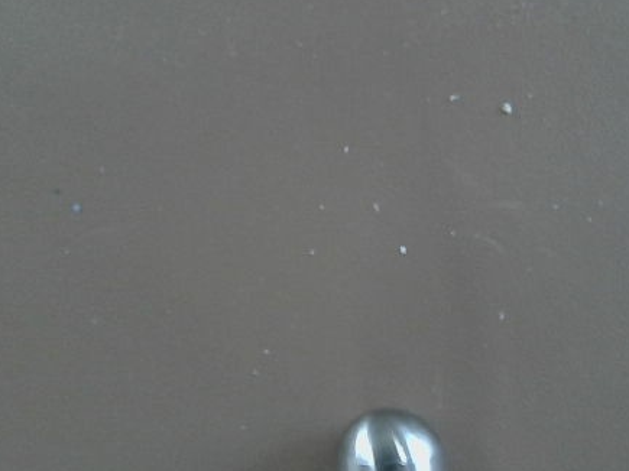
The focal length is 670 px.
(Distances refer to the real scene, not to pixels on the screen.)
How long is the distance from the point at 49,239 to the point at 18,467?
0.180 ft

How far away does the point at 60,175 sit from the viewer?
16.5 centimetres

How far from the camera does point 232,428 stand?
0.159m

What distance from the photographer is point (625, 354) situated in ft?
0.496

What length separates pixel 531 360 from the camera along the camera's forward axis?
0.502 feet

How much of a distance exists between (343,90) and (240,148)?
2.8cm

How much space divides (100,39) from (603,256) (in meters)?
0.130

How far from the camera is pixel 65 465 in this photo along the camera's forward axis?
0.163 meters

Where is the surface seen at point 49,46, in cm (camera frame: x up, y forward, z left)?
(4.5, 16.7, 6.3)

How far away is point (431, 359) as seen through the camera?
0.155m

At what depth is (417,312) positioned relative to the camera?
0.156 meters

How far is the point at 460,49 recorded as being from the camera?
0.157 metres

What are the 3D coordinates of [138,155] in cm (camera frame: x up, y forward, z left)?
(1.9, 16.4, 4.2)

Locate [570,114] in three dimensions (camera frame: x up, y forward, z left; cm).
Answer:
(2.8, 15.4, -6.0)

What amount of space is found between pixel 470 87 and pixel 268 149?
0.164ft

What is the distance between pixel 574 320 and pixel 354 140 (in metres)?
0.066

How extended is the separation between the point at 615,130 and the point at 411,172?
0.048 meters

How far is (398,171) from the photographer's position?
0.158 metres
